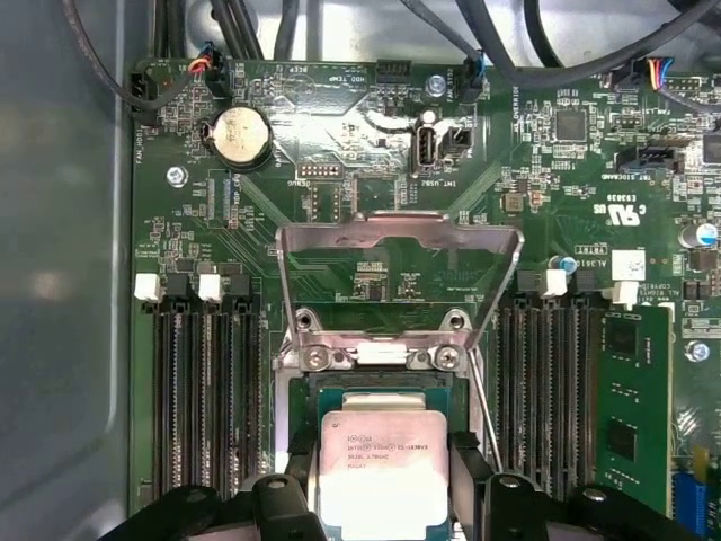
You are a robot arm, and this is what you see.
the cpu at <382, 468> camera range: 15.0 cm
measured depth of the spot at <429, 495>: 14.9 cm
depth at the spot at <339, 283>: 16.4 cm
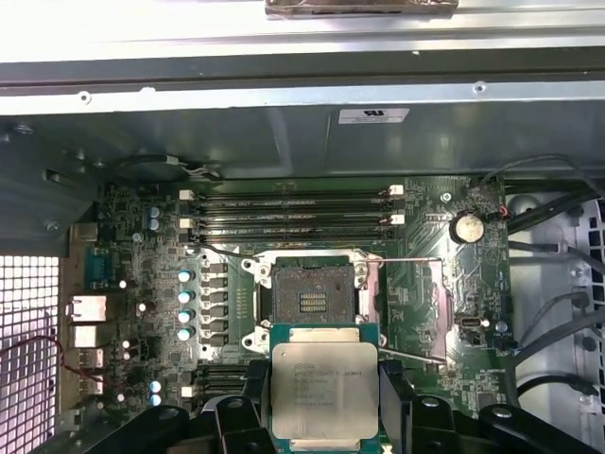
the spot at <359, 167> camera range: 26.2 cm
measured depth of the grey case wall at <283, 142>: 20.2 cm
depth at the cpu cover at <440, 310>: 26.9 cm
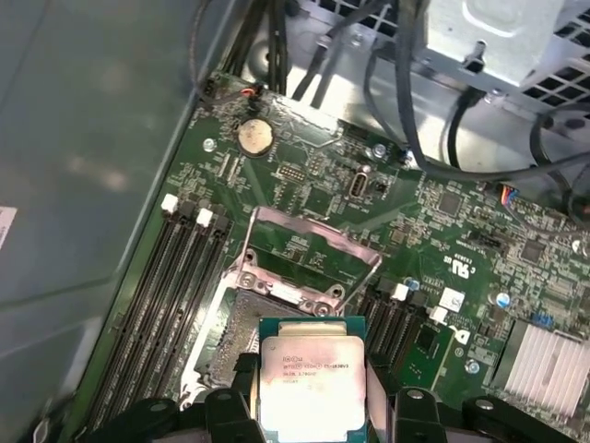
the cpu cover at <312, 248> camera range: 21.6 cm
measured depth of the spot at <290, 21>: 23.7 cm
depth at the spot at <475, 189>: 22.1 cm
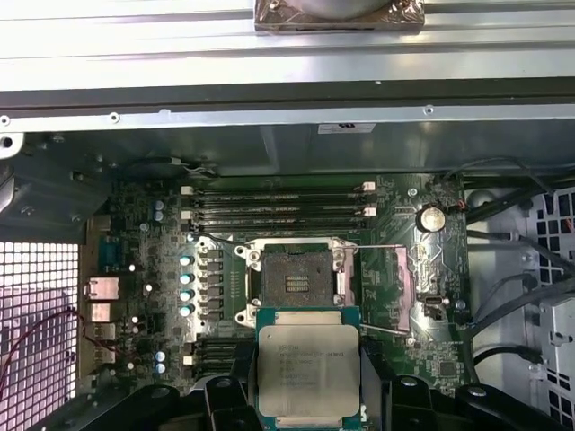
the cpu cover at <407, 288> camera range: 29.4 cm
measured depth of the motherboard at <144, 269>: 30.0 cm
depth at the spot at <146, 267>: 30.0 cm
